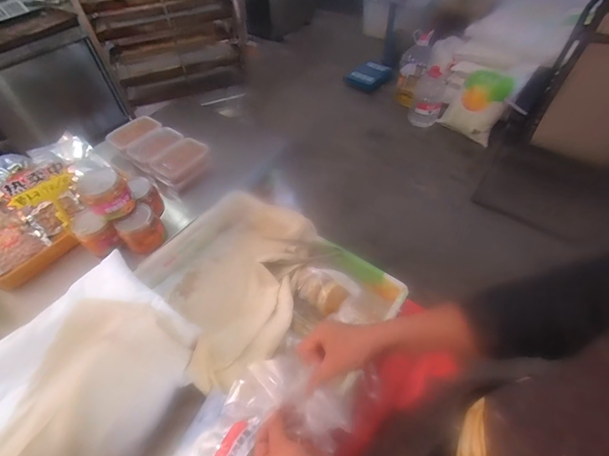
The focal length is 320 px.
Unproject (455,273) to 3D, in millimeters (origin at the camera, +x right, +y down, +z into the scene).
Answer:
(1082, 322, 2305)

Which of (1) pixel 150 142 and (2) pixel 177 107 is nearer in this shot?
(1) pixel 150 142

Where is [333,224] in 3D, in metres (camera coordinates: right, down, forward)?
(0.184, -0.023, 2.088)

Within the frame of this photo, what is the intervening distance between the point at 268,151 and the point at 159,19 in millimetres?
882

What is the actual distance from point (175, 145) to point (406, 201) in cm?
154.4

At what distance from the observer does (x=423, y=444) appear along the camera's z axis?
40.7 centimetres

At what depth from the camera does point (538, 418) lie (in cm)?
21.0

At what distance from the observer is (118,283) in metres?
0.740

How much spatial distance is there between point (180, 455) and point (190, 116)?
5.694ft

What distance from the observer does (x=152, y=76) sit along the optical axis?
1564mm

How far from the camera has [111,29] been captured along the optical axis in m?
1.377

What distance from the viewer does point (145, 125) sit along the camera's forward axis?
1193 mm

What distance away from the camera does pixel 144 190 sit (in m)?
0.976

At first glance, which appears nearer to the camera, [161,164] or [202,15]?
[161,164]

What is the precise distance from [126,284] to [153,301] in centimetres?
9.0

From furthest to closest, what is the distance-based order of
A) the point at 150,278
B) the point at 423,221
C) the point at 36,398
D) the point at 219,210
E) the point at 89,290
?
the point at 423,221 → the point at 219,210 → the point at 150,278 → the point at 89,290 → the point at 36,398

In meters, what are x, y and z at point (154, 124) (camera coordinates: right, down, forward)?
(-0.558, -0.383, 1.198)

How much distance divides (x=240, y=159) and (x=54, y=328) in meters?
1.572

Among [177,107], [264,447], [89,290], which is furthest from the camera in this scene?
[177,107]

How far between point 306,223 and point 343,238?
1.235 m

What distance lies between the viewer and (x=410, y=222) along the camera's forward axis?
2.160m

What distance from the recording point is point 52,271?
3.095ft

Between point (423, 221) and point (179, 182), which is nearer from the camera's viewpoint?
point (179, 182)
